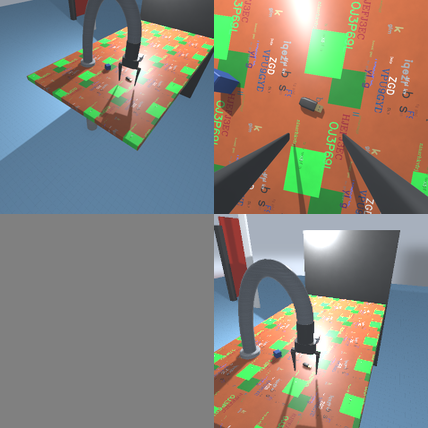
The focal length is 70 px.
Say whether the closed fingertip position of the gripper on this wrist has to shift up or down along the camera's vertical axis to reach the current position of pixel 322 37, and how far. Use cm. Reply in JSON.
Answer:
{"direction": "up", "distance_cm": 17.1}

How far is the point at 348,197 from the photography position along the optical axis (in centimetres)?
13.1

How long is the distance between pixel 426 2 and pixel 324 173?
341mm

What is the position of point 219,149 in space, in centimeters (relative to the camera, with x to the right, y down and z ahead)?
(-18.9, 8.0, 13.9)

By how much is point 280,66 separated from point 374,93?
0.572 ft

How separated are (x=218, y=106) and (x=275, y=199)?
0.20 meters

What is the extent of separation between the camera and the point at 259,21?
0.449ft

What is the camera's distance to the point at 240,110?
138mm

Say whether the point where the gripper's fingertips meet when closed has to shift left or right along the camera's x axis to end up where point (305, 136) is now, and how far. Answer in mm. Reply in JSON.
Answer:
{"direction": "left", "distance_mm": 20}

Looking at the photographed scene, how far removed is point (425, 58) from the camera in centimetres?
12.6

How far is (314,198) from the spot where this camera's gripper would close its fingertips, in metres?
0.12

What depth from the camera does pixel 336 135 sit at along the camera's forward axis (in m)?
0.13

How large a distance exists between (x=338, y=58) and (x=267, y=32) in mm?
139

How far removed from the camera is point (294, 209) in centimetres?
13.4

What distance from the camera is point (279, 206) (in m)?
0.14

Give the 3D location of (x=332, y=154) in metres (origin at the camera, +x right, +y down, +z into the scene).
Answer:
(0.021, 0.084, 0.132)

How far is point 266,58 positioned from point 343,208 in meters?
0.30

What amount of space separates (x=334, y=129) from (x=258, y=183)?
171mm

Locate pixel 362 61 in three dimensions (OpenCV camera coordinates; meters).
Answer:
(0.072, -0.080, 0.130)

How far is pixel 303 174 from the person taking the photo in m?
0.13

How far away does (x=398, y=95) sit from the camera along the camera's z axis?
128mm

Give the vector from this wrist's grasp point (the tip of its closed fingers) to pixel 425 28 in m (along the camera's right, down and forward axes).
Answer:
(0.185, -0.182, 0.006)
